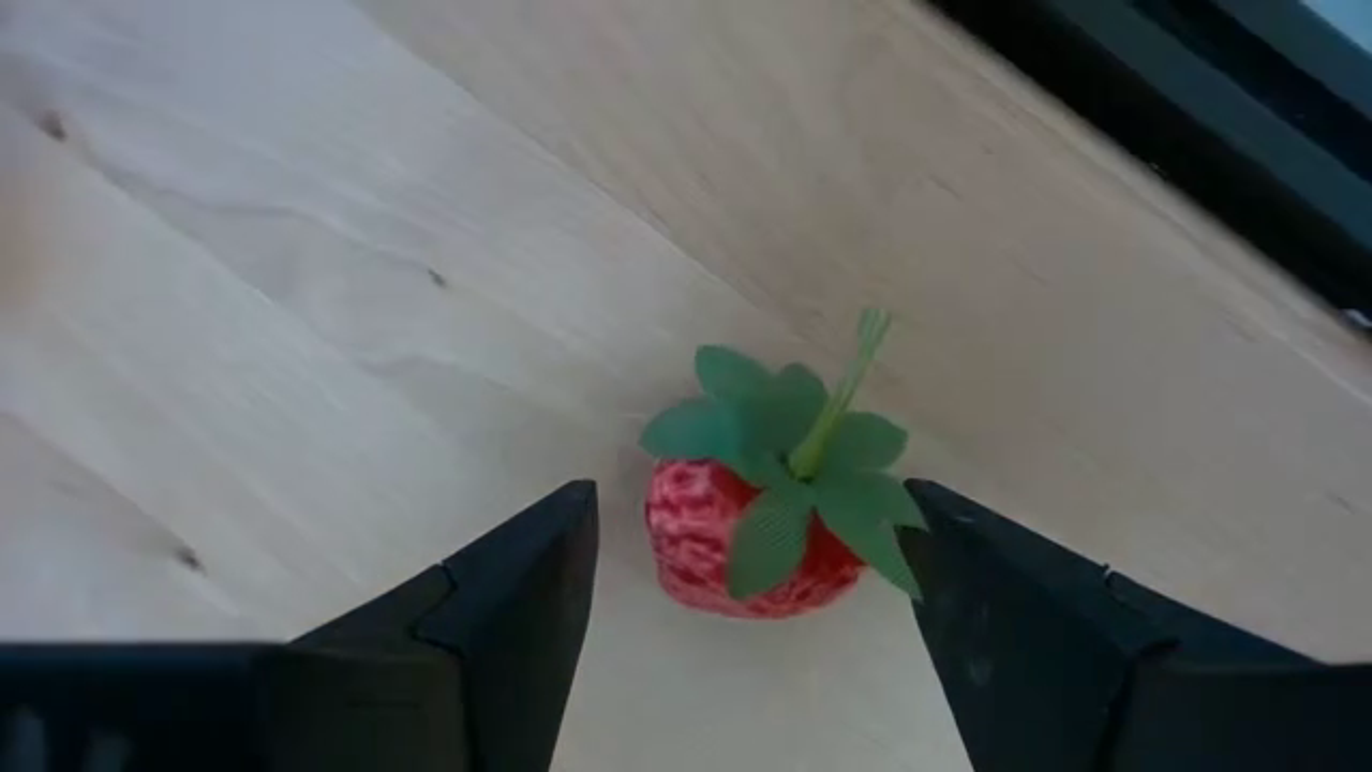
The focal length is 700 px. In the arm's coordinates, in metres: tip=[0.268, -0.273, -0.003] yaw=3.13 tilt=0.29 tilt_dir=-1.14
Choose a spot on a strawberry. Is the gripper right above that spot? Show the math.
Strawberry: at (749, 526)
Spot straight below the gripper: (756, 513)
Offset right in the picture ≈ -0.001 m
Offset up in the picture ≈ 0.002 m
Picture right, in the arm's axes = (cos(yaw), sin(yaw)) = (cos(3.13), sin(3.13)) = (-1.000, 0.012)
Picture up, in the arm's axes = (-sin(yaw), cos(yaw)) = (-0.012, -1.000)
Move = offset right * picture right + offset up * picture up = -0.001 * (-1.000, 0.012) + 0.002 * (-0.012, -1.000) = (0.001, -0.002) m
Goal = tip + move = (0.268, -0.273) + (0.001, -0.002) = (0.269, -0.275) m
Distance to move = sqrt(0.001^2 + (-0.002)^2) = 0.002 m
Lined up (within 0.02 m)? 0.002 < 0.02, so yes
